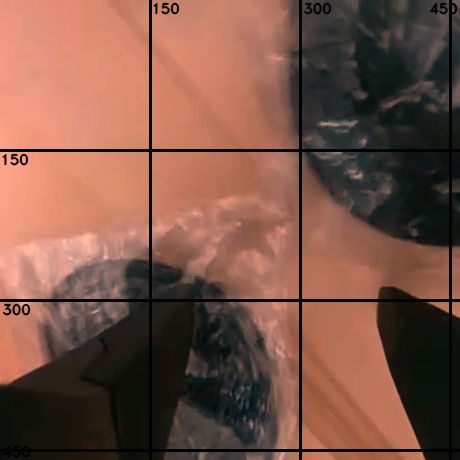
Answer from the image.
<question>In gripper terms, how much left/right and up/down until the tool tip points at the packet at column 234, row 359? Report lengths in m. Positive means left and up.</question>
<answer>+0.014, -0.027</answer>
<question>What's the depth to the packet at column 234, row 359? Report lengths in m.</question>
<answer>0.128</answer>
